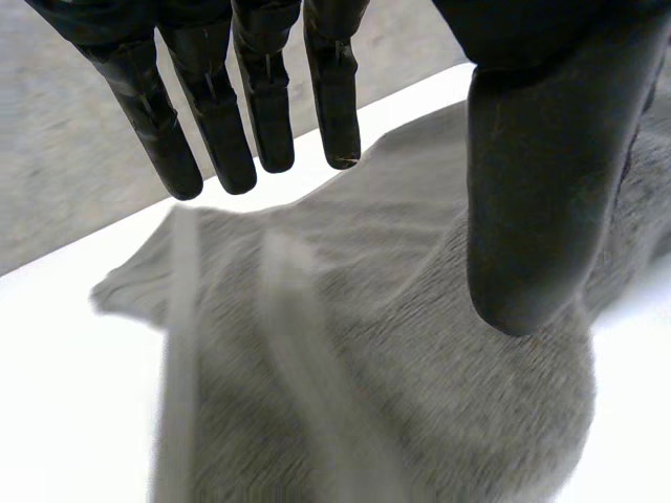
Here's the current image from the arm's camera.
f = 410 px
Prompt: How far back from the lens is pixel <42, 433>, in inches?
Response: 10.3 inches

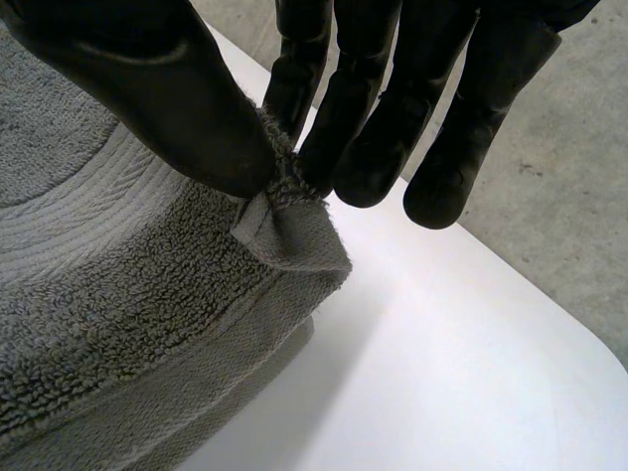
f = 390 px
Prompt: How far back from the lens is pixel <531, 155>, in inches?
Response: 18.7 inches

